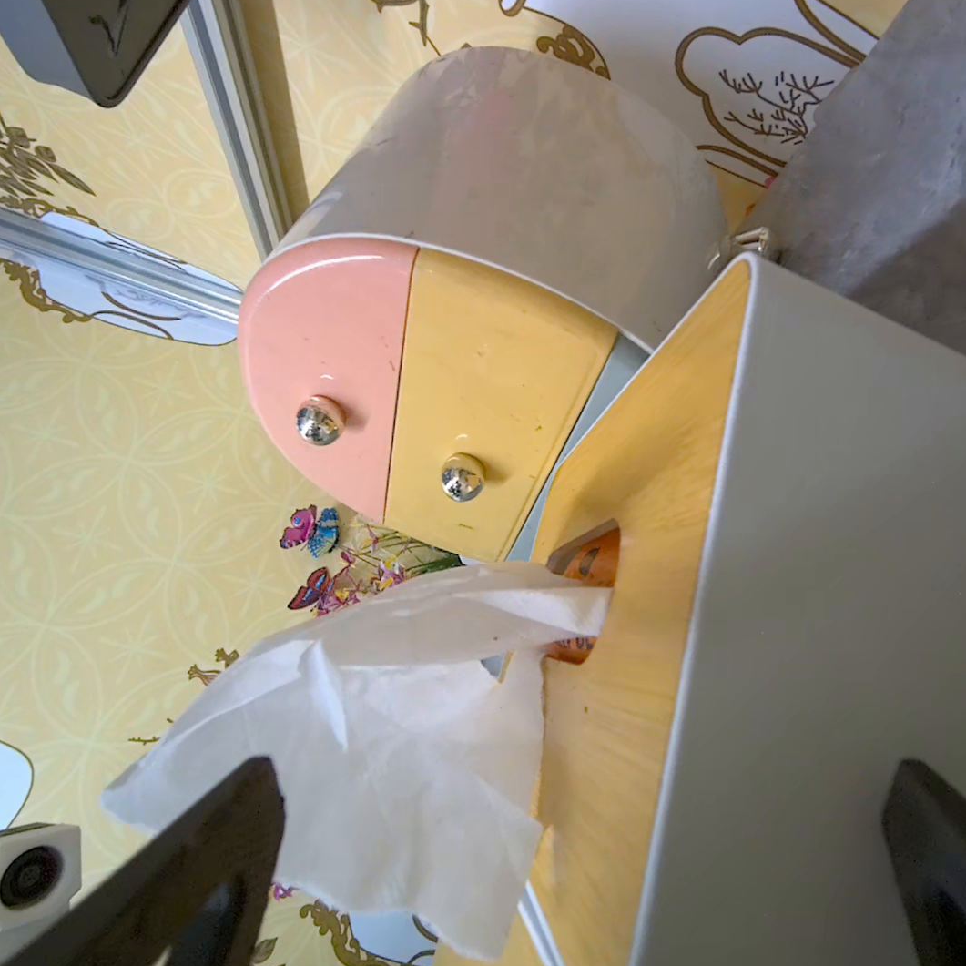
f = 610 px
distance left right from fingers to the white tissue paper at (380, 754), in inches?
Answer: Left by 1.6 inches
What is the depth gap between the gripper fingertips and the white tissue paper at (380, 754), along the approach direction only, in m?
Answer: 0.025 metres
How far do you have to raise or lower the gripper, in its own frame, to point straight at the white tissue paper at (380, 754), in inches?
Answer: Down by 1.0 inches
